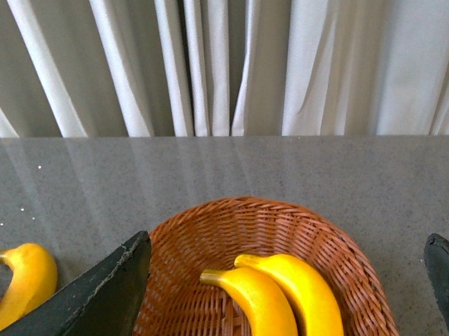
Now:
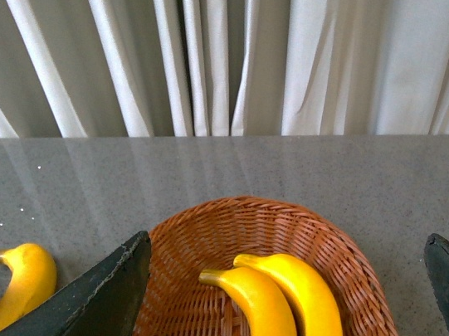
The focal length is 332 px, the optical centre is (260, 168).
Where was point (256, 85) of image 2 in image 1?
[256, 85]
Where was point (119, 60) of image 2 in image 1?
[119, 60]
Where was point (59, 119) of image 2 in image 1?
[59, 119]
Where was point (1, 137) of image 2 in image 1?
[1, 136]
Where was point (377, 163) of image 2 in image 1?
[377, 163]
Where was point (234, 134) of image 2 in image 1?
[234, 134]
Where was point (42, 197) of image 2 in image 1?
[43, 196]
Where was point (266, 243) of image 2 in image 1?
[267, 243]
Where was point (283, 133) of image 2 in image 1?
[283, 134]
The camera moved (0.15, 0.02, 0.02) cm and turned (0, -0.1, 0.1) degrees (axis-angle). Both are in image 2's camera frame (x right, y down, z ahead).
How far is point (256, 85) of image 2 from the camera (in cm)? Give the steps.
In image 1: (256, 85)
Lens distortion: small
Corrected for the turn = (256, 85) rotated by (0, 0.1, -0.1) degrees = (256, 85)
Disparity in x = 256 - 256 = 0 px, too small to triangulate
Depth: about 58.7 cm
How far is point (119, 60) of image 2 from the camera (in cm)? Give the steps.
In image 1: (119, 60)
Lens distortion: small
Corrected for the turn = (119, 60) rotated by (0, 0.1, -0.1) degrees = (119, 60)
Disparity in x = 119 - 119 = 0 px, too small to triangulate
Depth: about 55.0 cm
